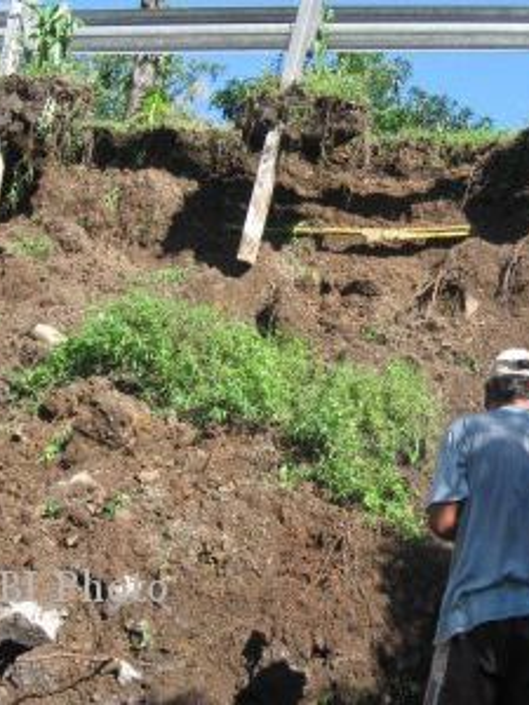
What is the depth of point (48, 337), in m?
9.664
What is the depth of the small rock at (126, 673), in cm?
655.9
